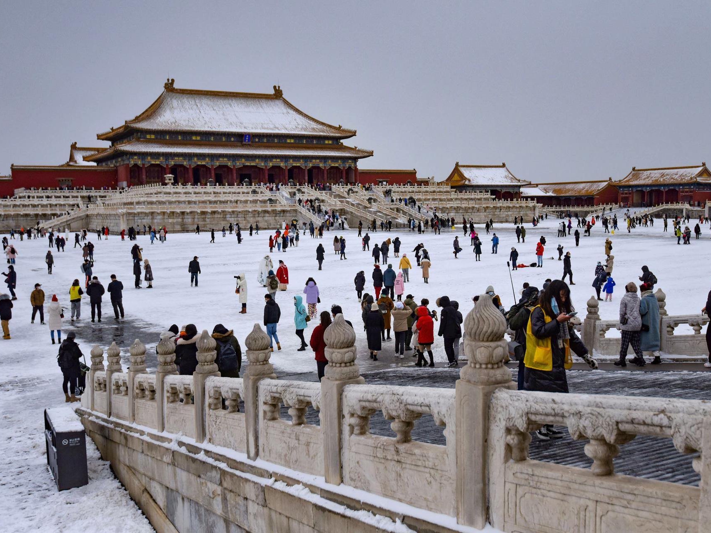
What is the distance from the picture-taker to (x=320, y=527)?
504 cm

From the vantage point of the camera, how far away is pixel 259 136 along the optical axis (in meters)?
75.3

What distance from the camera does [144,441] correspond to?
825 centimetres

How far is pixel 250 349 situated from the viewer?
6.09 m

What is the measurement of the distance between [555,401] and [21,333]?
57.3ft

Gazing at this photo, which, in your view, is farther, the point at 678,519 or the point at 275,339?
the point at 275,339

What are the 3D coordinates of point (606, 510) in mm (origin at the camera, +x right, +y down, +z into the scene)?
(1316, 1282, 3420)

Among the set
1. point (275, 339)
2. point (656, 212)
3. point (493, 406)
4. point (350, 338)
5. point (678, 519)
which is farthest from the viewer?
point (656, 212)

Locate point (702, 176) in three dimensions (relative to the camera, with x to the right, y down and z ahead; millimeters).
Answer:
(40118, -10365, 75143)

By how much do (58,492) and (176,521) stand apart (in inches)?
73.8

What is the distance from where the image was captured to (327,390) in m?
5.09

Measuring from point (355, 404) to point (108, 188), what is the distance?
66.9 metres

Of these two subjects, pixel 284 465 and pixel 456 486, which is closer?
pixel 456 486

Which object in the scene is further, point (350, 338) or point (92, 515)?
point (92, 515)

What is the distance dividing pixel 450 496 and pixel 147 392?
5459 millimetres

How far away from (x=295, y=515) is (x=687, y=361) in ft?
25.7

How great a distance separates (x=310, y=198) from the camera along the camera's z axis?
187 ft

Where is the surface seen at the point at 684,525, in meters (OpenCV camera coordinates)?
(1.59, 1.25, 3.15)

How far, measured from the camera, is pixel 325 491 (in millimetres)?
5057

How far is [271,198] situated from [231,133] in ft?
72.3

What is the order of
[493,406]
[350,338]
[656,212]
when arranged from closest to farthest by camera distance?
[493,406], [350,338], [656,212]

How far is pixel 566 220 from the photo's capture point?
225ft

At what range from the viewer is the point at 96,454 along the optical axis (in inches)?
415
